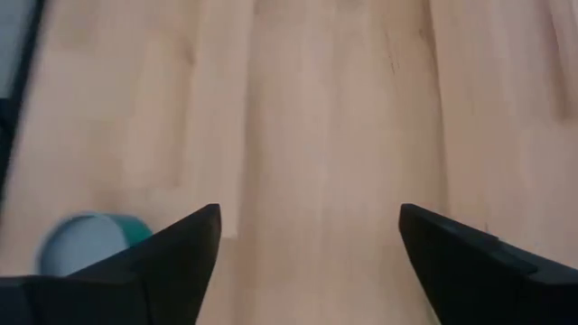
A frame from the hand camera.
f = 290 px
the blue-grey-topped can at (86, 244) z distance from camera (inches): 7
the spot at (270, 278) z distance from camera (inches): 7
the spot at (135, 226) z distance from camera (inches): 8
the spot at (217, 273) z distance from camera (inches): 8
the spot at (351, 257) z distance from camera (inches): 7
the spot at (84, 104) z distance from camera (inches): 9
